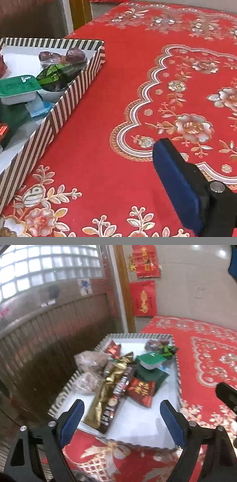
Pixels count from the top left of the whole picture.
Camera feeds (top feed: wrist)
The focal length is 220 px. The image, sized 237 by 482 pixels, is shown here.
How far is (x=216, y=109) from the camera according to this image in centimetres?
26.9

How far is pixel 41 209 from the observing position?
18.0cm

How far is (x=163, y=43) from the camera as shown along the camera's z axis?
41.3cm

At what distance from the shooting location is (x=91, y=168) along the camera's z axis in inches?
8.42

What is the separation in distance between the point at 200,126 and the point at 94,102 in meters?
0.138

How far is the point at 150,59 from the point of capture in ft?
1.214

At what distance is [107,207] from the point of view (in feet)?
0.603

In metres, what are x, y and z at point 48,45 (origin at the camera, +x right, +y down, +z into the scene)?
(-0.123, -0.129, 0.366)

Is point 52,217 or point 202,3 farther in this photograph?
point 202,3

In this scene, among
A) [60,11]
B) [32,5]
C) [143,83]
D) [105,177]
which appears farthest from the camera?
[60,11]

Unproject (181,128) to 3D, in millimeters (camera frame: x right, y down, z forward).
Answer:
(73, 13, 251)

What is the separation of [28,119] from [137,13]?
1.549 feet

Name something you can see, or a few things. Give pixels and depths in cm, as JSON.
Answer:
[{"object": "red floral tablecloth", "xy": [211, 118], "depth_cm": 25.8}]

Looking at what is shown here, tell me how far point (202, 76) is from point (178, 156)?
0.846 feet

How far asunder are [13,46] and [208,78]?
1.204 feet

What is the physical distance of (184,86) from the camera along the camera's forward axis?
30.8 cm

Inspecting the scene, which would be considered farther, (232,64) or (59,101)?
(232,64)

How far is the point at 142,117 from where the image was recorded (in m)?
0.266
